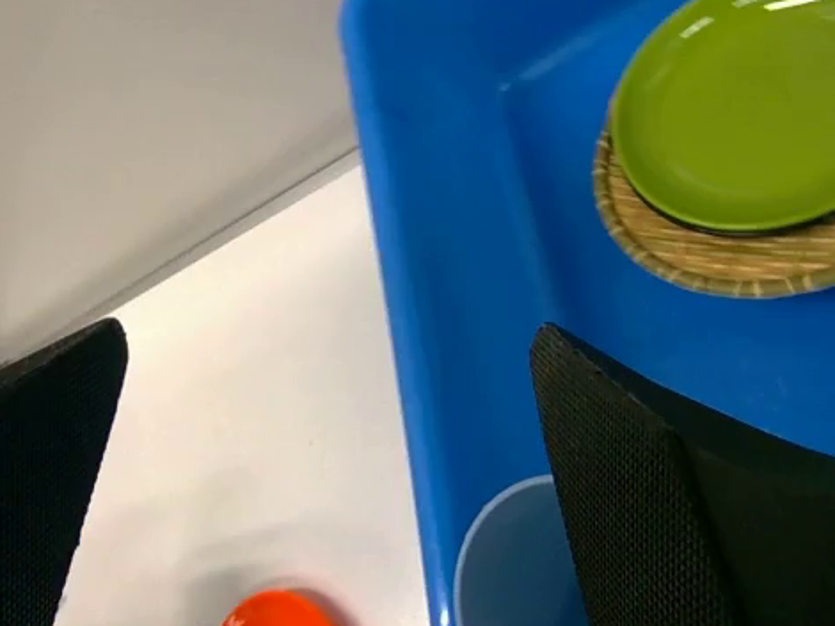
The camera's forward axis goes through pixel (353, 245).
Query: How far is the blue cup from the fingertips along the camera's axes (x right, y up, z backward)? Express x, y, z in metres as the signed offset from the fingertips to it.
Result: 0.071, -0.119, -0.123
